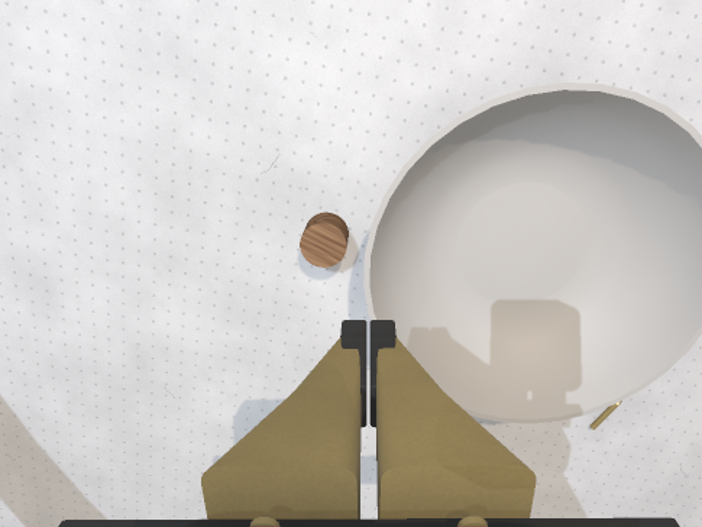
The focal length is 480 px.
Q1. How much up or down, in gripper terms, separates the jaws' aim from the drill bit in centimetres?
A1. Down: 13.7 centimetres

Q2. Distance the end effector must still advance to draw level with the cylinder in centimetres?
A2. 10.8 centimetres

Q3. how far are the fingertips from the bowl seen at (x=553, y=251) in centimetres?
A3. 16.4 centimetres

